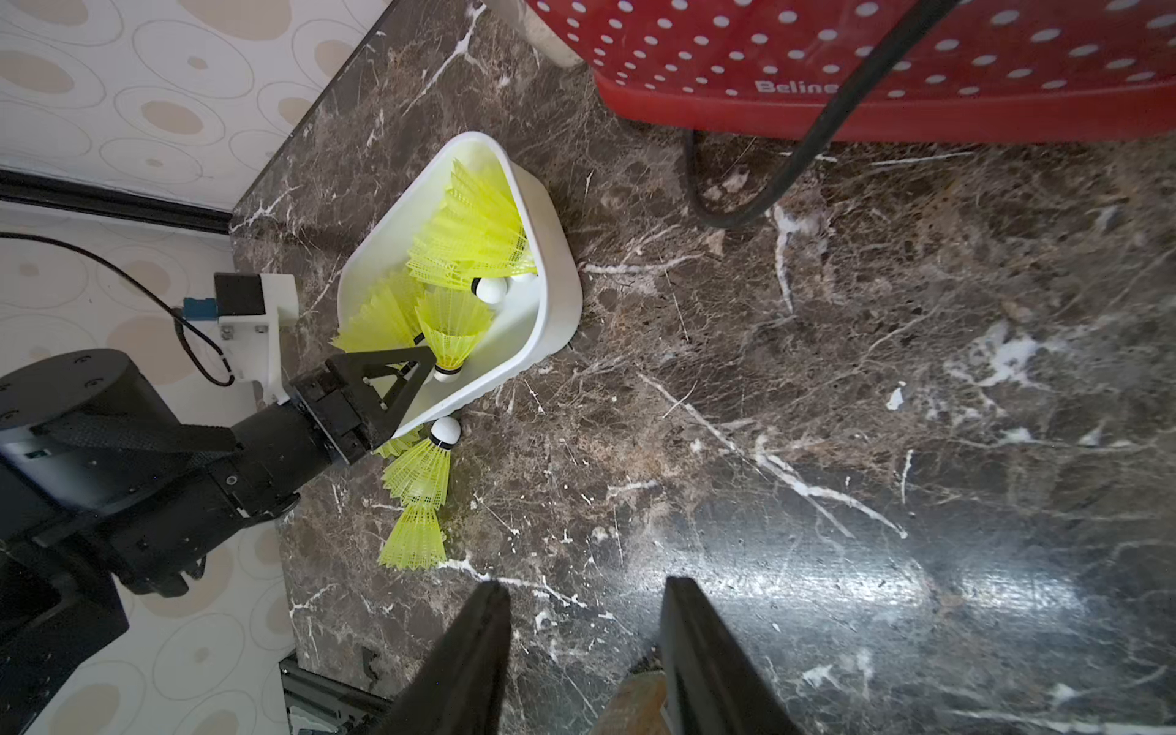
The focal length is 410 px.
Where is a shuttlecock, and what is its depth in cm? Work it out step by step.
Location: (455, 317)
Edges: (417, 311), (472, 349)
Size in the image = √((472 − 417)² + (349 − 311)²) = 67 px
Physical size ≈ 5.8 cm
Distance = focal length × physical size ÷ size in the image = 410 × 5.8 ÷ 67 = 35.5 cm
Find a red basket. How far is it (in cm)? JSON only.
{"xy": [1023, 70], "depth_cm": 14.6}
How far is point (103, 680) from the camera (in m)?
0.552
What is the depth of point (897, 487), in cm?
22.0
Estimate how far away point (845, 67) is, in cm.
16.6
